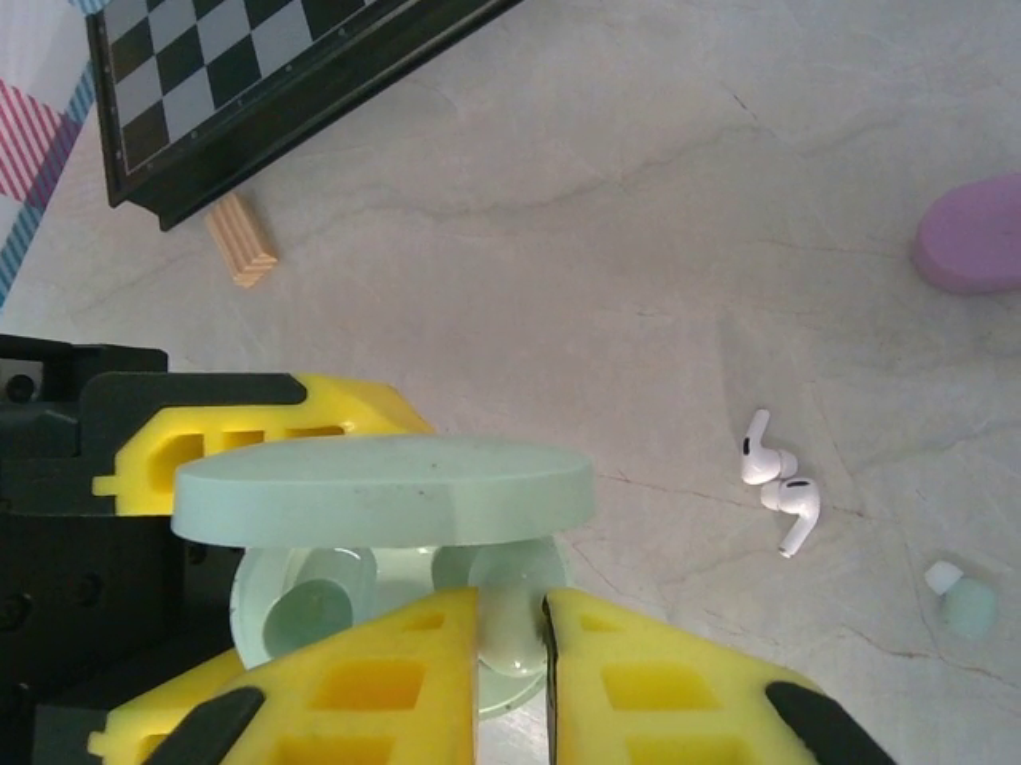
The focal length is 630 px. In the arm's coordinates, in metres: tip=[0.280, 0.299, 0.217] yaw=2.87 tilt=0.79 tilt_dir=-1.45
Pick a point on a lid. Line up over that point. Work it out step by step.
Lid: at (383, 486)
Where the gripper would land: (513, 620)
Gap right in the image ≈ -0.005 m
Gap up in the image ≈ 0.017 m
Image right, in the arm's axes = (cos(yaw), sin(yaw)) = (cos(2.87), sin(2.87)) = (-0.963, 0.268)
Image up, in the arm's axes = (-sin(yaw), cos(yaw)) = (-0.268, -0.963)
Move = gap right × image right + gap up × image up = -0.005 × (-0.963, 0.268) + 0.017 × (-0.268, -0.963) = (0.000, -0.018) m
Goal = tip + move = (0.280, 0.299) + (0.000, -0.018) = (0.280, 0.281) m
Distance to move = √(0.000² + (-0.018)²) = 0.018 m
Lined up to begin with (within 0.02 m)? 0.018 < 0.02, so yes
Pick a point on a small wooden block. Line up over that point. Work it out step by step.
Small wooden block: at (243, 243)
Where the gripper would land: (513, 620)
Gap right in the image ≈ -0.254 m
Gap up in the image ≈ 0.202 m
Image right, in the arm's axes = (cos(yaw), sin(yaw)) = (cos(2.87), sin(2.87)) = (-0.963, 0.268)
Image up, in the arm's axes = (-sin(yaw), cos(yaw)) = (-0.268, -0.963)
Move = gap right × image right + gap up × image up = -0.254 × (-0.963, 0.268) + 0.202 × (-0.268, -0.963) = (0.190, -0.263) m
Goal = tip + move = (0.280, 0.299) + (0.190, -0.263) = (0.470, 0.036) m
Distance to move = √(0.190² + (-0.263)²) = 0.324 m
Lined up to begin with (within 0.02 m)? 0.324 ≥ 0.02, so no
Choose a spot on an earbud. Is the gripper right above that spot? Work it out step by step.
Earbud: at (764, 464)
Where the gripper would land: (513, 620)
Gap right in the image ≈ 0.041 m
Gap up in the image ≈ 0.045 m
Image right, in the arm's axes = (cos(yaw), sin(yaw)) = (cos(2.87), sin(2.87)) = (-0.963, 0.268)
Image up, in the arm's axes = (-sin(yaw), cos(yaw)) = (-0.268, -0.963)
Move = gap right × image right + gap up × image up = 0.041 × (-0.963, 0.268) + 0.045 × (-0.268, -0.963) = (-0.052, -0.032) m
Goal = tip + move = (0.280, 0.299) + (-0.052, -0.032) = (0.228, 0.267) m
Distance to move = √((-0.052)² + (-0.032)²) = 0.061 m
Lined up (within 0.02 m)? 0.061 ≥ 0.02, so no
